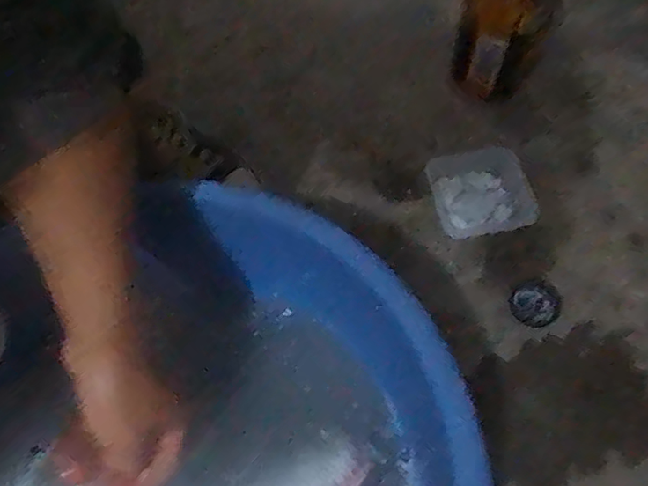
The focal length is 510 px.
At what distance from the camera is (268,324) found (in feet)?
1.317

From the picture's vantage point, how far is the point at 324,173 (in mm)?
535

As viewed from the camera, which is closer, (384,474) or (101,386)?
(101,386)

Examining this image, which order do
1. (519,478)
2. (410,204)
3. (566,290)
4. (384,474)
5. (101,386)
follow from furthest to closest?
(410,204) > (566,290) > (519,478) > (384,474) > (101,386)

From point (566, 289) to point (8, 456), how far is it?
0.443 m

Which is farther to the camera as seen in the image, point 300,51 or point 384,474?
point 300,51

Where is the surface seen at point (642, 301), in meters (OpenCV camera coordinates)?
(0.283, 0.052, 0.456)

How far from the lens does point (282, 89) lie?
1.735 ft

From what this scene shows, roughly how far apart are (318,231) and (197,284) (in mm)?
132

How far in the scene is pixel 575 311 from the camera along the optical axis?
1.463 ft

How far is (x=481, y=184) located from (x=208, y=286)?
0.275m

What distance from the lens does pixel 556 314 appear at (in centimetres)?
44.5

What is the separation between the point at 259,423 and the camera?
14.58 inches

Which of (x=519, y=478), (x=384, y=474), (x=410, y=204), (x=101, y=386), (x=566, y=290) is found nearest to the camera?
(x=101, y=386)

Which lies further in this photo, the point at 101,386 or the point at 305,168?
the point at 305,168

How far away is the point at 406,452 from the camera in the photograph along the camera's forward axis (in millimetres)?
352

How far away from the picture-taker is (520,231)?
477 millimetres

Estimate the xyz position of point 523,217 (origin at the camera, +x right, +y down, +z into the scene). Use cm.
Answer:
(18.5, -2.3, 47.7)

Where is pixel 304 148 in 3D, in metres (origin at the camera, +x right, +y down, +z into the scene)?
(-0.021, -0.099, 0.539)

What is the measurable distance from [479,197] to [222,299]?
25.8cm

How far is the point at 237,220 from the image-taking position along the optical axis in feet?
1.164

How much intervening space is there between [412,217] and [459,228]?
46 mm

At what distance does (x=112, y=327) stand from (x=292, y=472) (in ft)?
0.513
